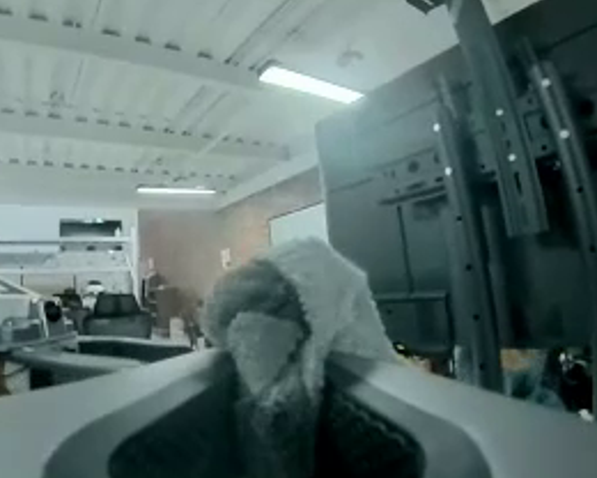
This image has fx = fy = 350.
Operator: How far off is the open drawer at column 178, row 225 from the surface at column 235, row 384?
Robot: I can't spot any open drawer.
Operator: Where in the image do you see the cloth, and how far from the camera (in millimeters)?
Robot: column 290, row 334, 102 mm
Operator: Is the surface at column 347, row 24 farther from the camera than the surface at column 345, row 325, or is it the other way around?
Robot: The surface at column 347, row 24.
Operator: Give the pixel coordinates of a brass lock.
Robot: I can't find the brass lock in this picture.
